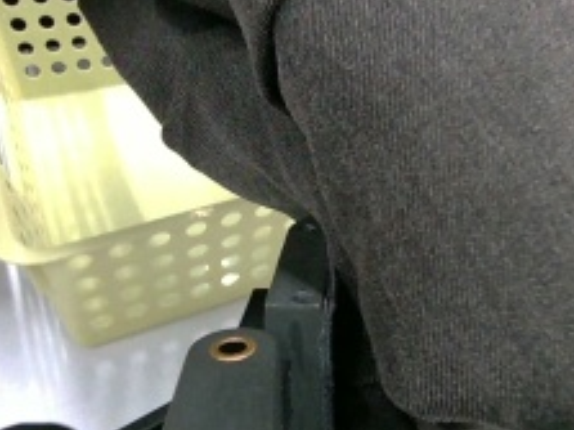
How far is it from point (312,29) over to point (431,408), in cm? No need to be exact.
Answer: 5 centimeters
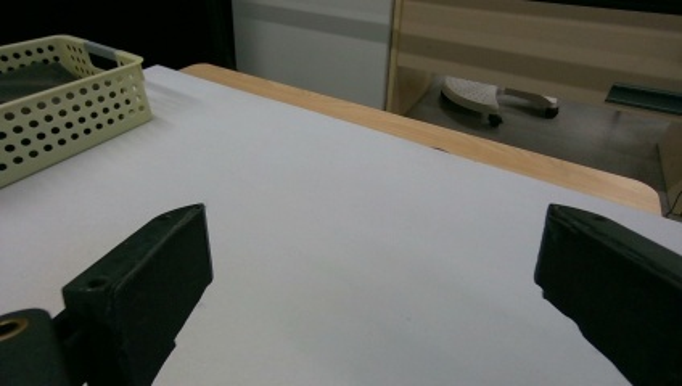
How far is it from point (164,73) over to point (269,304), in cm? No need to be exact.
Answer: 55 centimeters
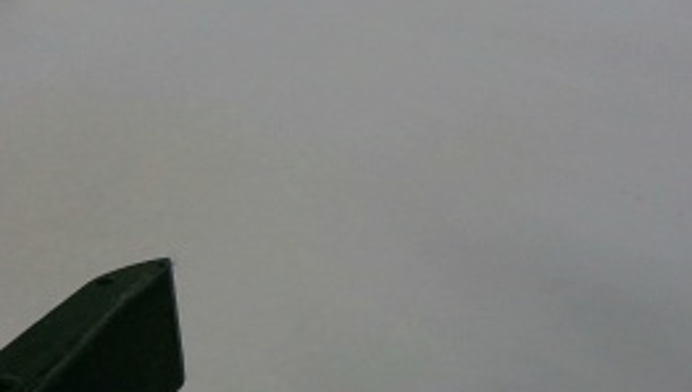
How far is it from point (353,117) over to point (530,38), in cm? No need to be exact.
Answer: 10 centimeters
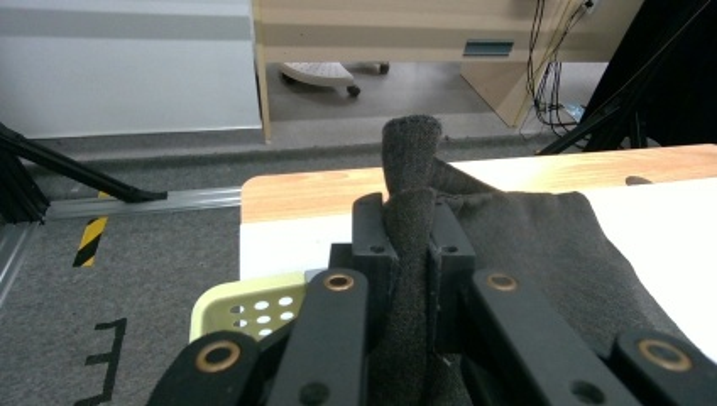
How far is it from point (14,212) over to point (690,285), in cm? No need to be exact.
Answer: 149 centimeters
